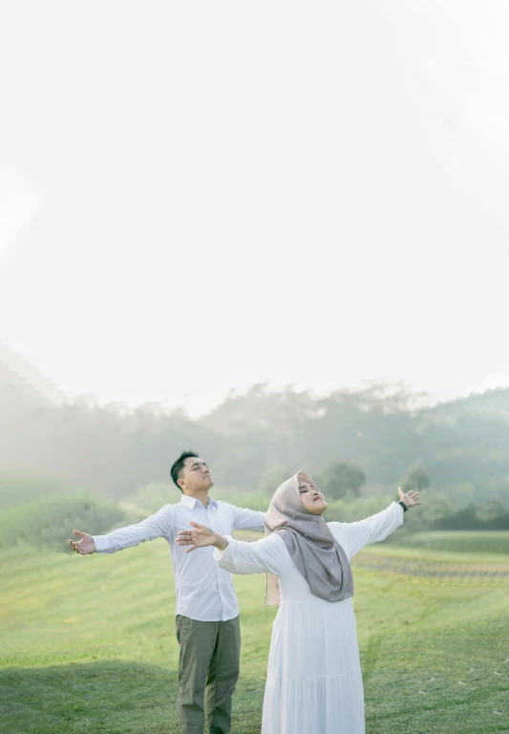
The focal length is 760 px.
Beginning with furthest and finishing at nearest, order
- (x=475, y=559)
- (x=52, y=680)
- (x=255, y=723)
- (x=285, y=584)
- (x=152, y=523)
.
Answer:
(x=475, y=559) > (x=52, y=680) > (x=255, y=723) > (x=152, y=523) > (x=285, y=584)

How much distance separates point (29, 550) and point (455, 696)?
5.24 m

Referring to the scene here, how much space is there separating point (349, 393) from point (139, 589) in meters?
4.04

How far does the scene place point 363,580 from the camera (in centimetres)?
828

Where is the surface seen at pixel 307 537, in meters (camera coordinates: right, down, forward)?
(0.18, 0.59, 2.66)

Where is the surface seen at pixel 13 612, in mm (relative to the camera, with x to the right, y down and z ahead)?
(-2534, 2579, 8016)

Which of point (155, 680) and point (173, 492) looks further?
point (173, 492)

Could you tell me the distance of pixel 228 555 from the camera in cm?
246

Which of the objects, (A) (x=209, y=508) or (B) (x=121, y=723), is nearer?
(A) (x=209, y=508)

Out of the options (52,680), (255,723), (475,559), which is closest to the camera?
(255,723)

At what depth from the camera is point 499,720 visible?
14.4 feet

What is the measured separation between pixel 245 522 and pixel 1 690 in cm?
309

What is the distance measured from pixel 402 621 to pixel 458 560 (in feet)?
5.97

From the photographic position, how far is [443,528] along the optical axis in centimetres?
966

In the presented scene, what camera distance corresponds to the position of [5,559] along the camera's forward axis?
27.7 feet

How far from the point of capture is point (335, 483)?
32.7ft

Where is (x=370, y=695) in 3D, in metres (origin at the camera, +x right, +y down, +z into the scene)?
(0.78, 2.21, 5.12)

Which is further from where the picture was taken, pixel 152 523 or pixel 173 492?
pixel 173 492

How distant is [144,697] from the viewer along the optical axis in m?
5.39

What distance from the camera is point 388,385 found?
10.6 metres

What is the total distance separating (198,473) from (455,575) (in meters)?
6.09

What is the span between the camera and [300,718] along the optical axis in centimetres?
255

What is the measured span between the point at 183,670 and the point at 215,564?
46 cm
